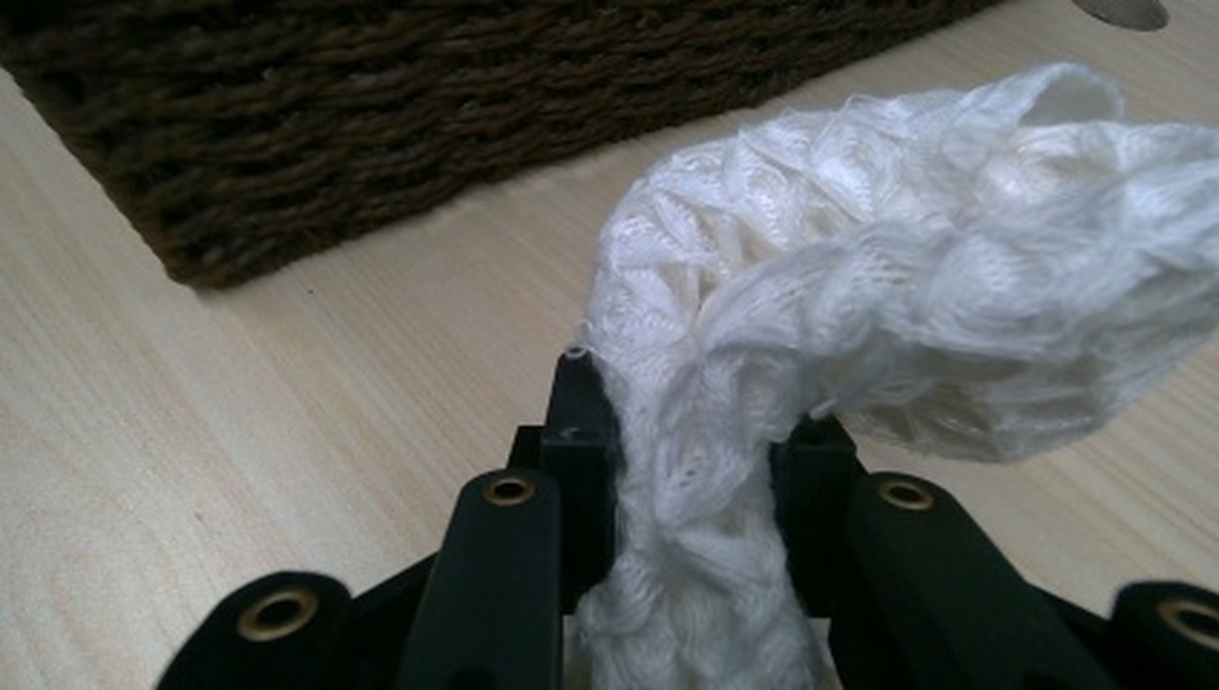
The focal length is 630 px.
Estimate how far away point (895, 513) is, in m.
0.066
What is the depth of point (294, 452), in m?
0.146
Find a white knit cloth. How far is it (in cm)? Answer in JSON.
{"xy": [921, 265], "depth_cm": 6.6}
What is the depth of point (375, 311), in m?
0.168
